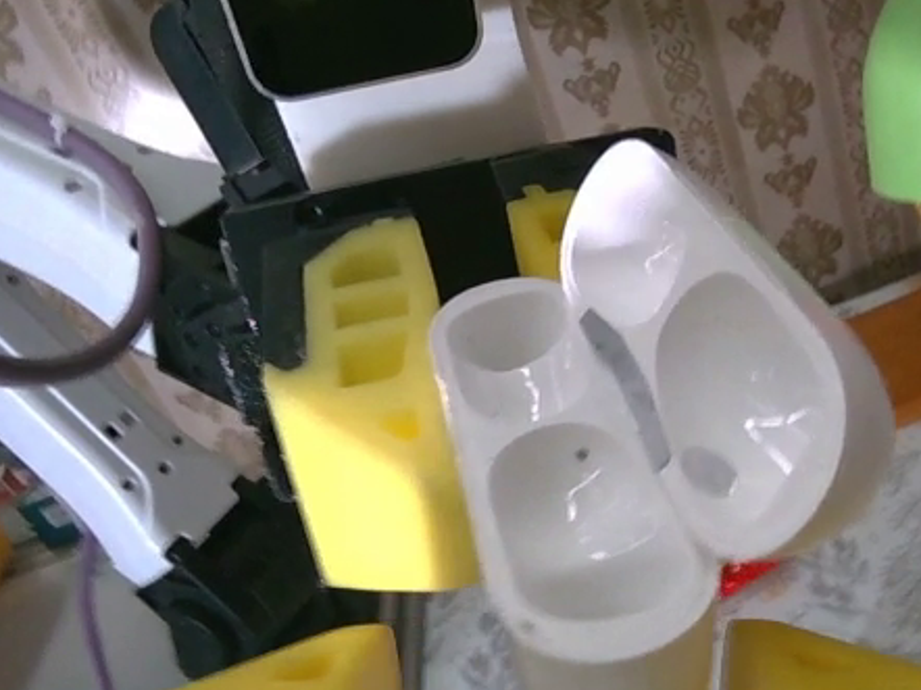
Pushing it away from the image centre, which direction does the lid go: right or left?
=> Right
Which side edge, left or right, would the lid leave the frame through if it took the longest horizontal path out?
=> Left
